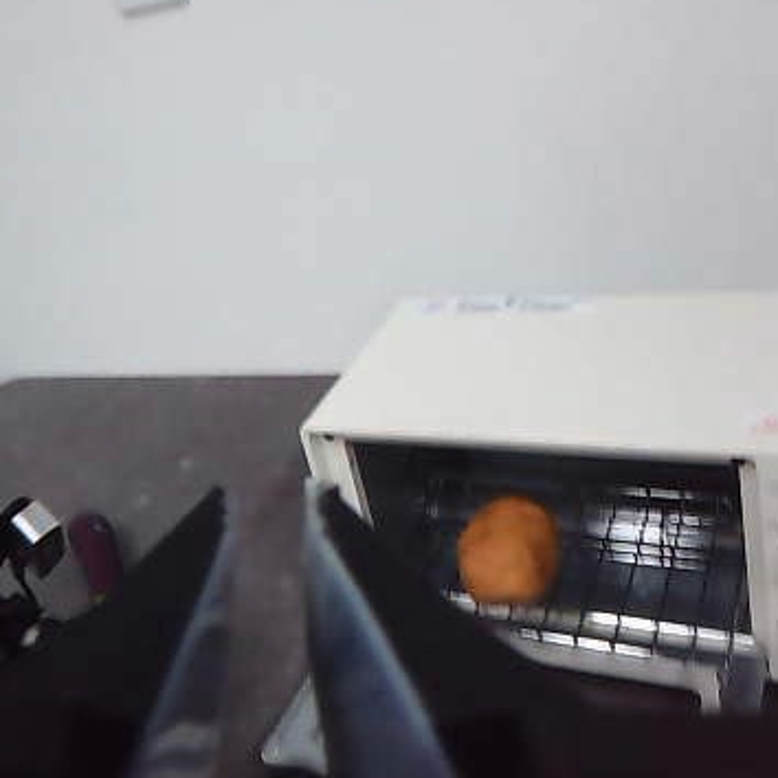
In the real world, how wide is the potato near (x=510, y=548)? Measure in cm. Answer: Approximately 6.9 cm.
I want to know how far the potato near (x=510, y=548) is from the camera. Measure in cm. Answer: The camera is 67.8 cm from the potato near (x=510, y=548).
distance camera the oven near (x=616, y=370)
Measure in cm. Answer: It's about 67.7 cm away.
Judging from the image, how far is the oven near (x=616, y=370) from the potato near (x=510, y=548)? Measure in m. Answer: The distance is about 0.141 m.
